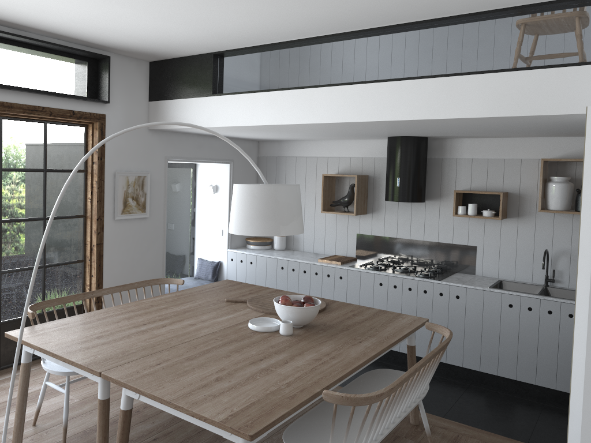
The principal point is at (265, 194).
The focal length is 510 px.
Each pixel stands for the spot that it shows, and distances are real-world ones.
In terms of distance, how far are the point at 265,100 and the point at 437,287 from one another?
2421mm

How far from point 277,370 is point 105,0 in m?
2.55

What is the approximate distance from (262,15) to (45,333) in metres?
2.51

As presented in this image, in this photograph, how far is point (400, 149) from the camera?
17.2 ft

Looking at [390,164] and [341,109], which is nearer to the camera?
[341,109]

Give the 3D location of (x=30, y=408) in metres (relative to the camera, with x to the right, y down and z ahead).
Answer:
(-1.69, 1.54, 3.67)

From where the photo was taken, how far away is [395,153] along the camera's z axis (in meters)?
5.27

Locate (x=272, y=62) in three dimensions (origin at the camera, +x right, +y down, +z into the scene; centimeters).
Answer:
(5, -115, 444)

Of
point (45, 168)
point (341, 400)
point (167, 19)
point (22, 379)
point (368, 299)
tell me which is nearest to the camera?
point (341, 400)

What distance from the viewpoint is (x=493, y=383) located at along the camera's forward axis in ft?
15.1

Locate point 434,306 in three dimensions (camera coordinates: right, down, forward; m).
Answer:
(1.62, 1.08, 4.90)

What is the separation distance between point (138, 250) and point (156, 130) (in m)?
1.27

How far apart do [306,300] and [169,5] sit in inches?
85.4

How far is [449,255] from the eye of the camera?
17.6 ft

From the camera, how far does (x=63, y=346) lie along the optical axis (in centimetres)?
284

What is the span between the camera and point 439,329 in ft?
10.6

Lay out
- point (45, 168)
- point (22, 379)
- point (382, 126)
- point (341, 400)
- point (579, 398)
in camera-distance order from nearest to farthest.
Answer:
1. point (579, 398)
2. point (341, 400)
3. point (22, 379)
4. point (382, 126)
5. point (45, 168)

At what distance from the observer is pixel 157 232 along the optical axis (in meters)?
5.47

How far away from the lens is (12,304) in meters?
4.38

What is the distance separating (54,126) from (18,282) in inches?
55.6

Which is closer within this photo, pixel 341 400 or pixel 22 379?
pixel 341 400

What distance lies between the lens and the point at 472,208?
16.4 ft

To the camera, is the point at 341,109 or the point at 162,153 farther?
the point at 162,153
